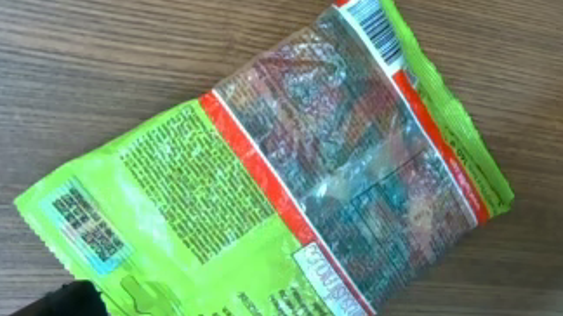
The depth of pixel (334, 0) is 26.5 cm.
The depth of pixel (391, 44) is 24.6 cm.
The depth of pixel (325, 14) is 24.6 cm.
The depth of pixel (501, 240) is 29.3 cm.
